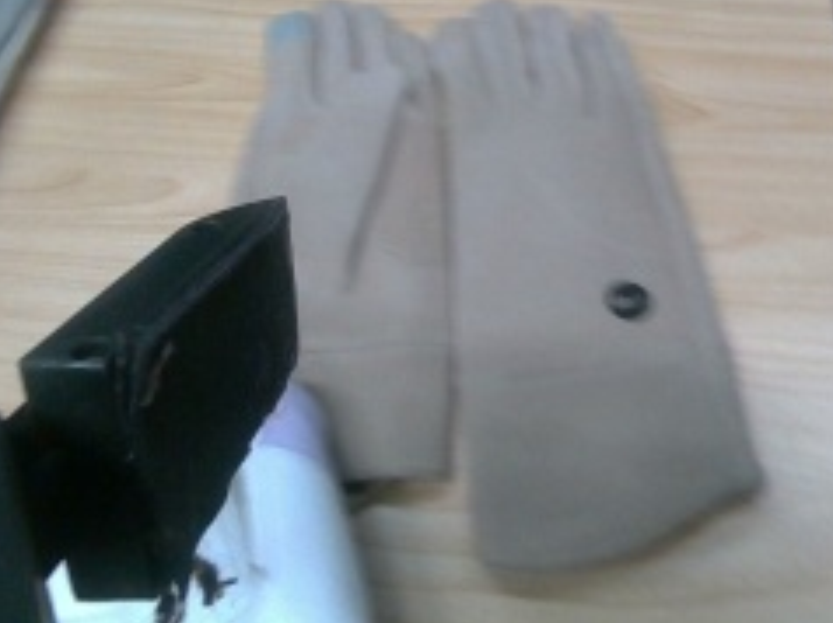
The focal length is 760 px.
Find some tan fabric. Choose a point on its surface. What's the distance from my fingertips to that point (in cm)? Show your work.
Where the fingertips would meet: at (590, 250), depth ~ 11.2 cm
Tan fabric: at (600, 411), depth ~ 23.0 cm
Ahead = object depth - fingertip depth = 23.0 - 11.2 = 11.8 cm
Right of the fingertips ~ 1.2 cm
Down from the fingertips ~ 5.6 cm
Distance = sqrt(ahead**2 + right**2 + down**2) = sqrt(11.8**2 + 1.2**2 + 5.6**2) = 13.1 cm
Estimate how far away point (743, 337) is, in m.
0.26
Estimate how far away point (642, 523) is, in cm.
21.0
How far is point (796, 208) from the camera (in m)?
0.29
